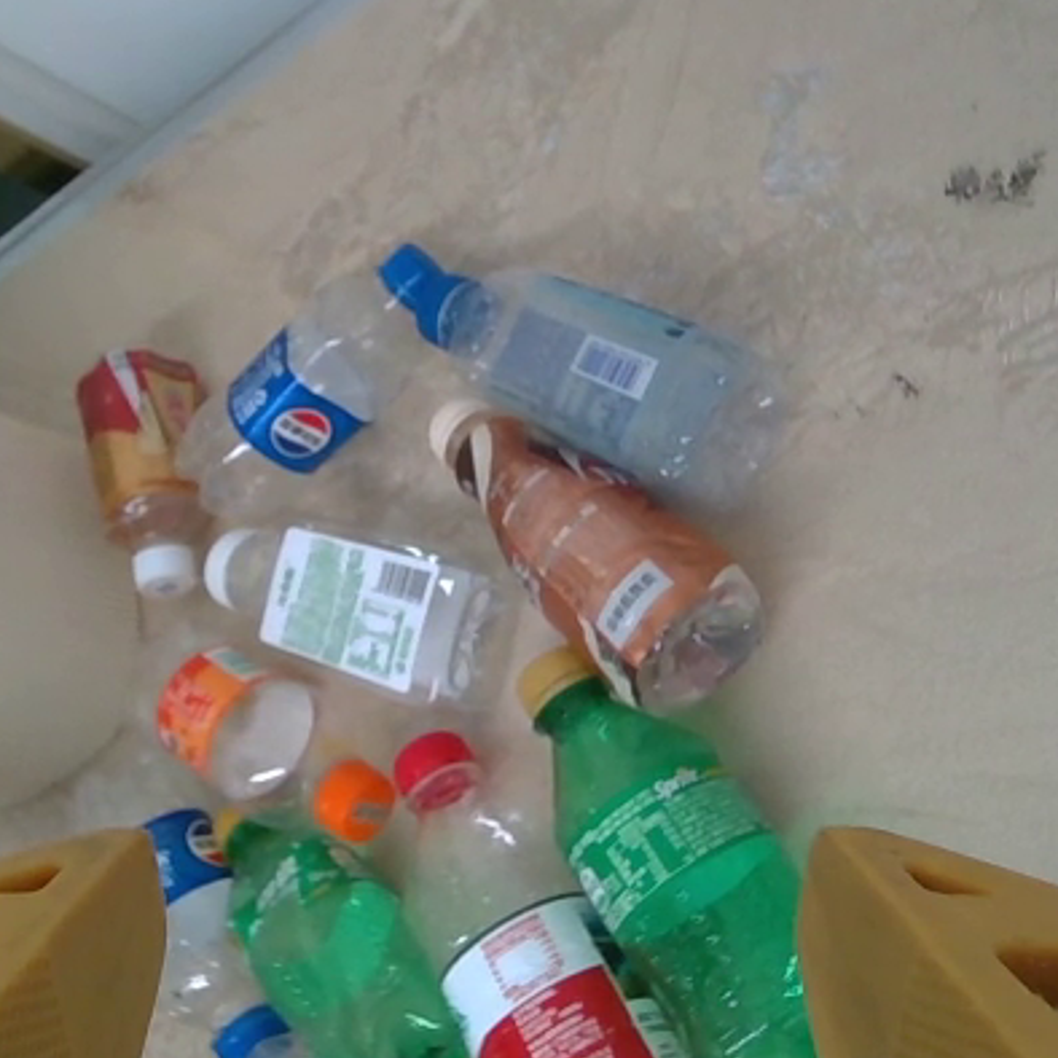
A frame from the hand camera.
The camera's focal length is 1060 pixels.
- If this photo were turned upside down, which would then appear lower in it: the green bottle at x=680, y=866 or the white-labelled bottle at x=393, y=616?
= the white-labelled bottle
- Consider two statements: the white-labelled bottle at x=393, y=616 is to the right of the green bottle at x=680, y=866, and the white-labelled bottle at x=393, y=616 is to the left of the green bottle at x=680, y=866. Which statement fails, the first claim or the second claim?
= the first claim
